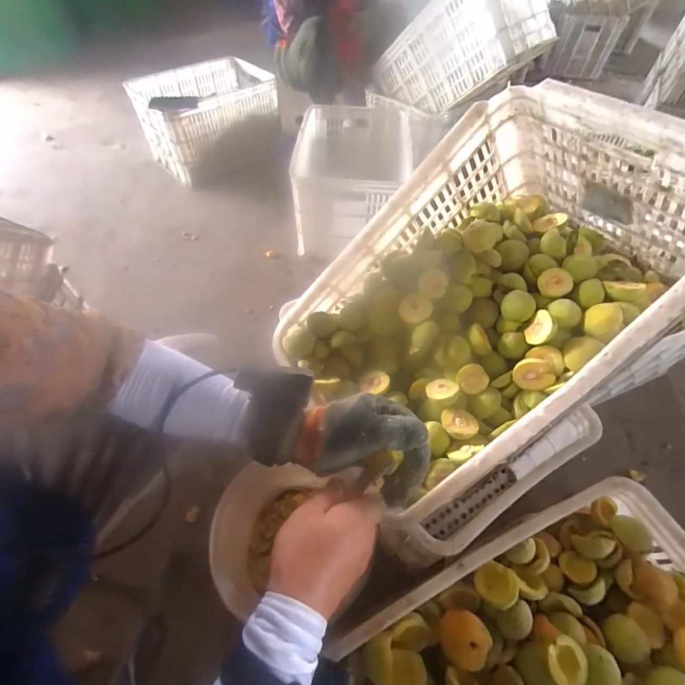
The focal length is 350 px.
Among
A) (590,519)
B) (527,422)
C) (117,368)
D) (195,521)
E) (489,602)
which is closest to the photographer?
(117,368)

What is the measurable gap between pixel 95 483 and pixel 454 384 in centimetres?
46.2

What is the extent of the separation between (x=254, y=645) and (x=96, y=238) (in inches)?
60.31

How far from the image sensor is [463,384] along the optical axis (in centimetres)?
50.9

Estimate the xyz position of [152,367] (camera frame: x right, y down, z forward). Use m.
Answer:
(-0.181, 0.024, 0.338)

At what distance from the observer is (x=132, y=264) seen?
132.6cm

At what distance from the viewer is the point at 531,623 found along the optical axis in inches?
17.05

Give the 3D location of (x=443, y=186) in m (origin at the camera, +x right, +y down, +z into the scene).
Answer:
(0.157, -0.242, 0.551)

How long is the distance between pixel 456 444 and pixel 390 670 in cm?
27.1

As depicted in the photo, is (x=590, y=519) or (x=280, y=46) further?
(x=280, y=46)

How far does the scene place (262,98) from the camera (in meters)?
1.463

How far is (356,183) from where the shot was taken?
0.979 meters

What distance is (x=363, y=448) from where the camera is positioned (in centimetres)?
31.8

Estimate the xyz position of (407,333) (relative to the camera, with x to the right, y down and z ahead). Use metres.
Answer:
(0.102, -0.015, 0.560)

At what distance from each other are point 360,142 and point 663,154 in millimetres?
1278

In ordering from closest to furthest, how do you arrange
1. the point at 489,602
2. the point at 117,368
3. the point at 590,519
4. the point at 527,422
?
the point at 117,368, the point at 527,422, the point at 489,602, the point at 590,519

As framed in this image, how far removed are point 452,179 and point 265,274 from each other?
83.6 cm

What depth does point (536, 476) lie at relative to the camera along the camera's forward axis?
504mm

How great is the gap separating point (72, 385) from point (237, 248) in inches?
39.87

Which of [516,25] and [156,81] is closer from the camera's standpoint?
[516,25]

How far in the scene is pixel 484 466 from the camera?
0.370 metres

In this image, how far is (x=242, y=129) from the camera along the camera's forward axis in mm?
1473

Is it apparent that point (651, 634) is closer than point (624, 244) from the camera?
Yes
